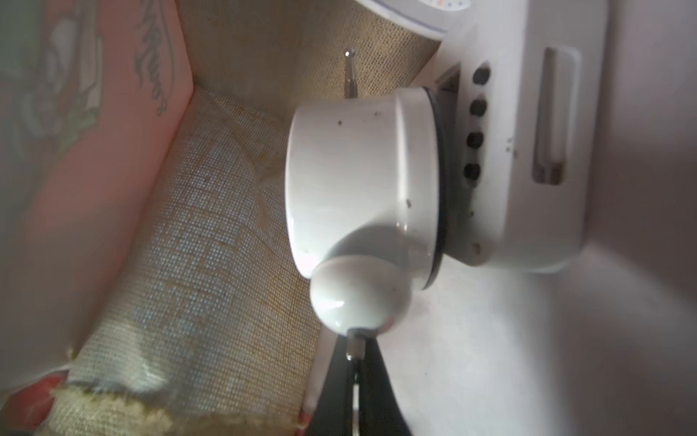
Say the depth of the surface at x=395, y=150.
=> approximately 7.9 cm
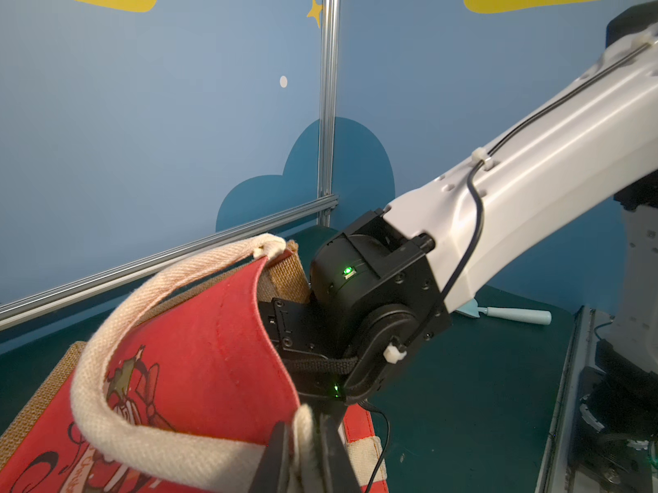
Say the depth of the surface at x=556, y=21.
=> approximately 53.5 cm
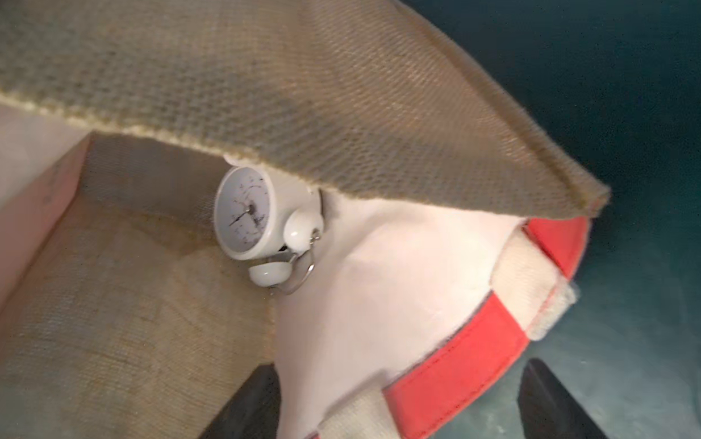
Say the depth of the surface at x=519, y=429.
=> approximately 22.0 cm
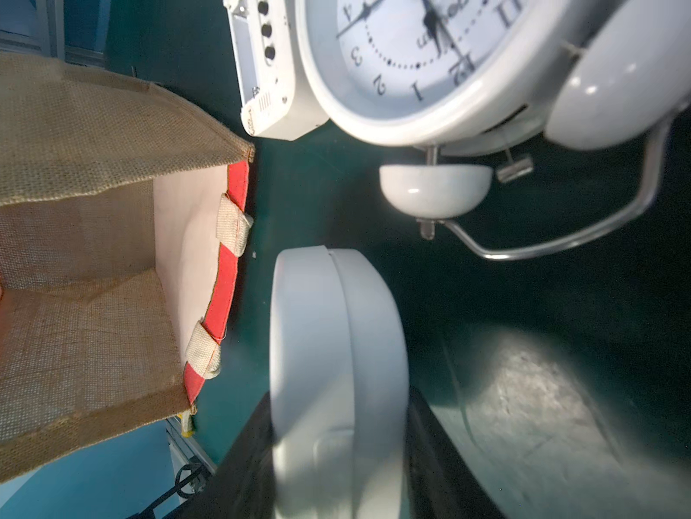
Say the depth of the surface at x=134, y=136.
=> approximately 17.6 cm
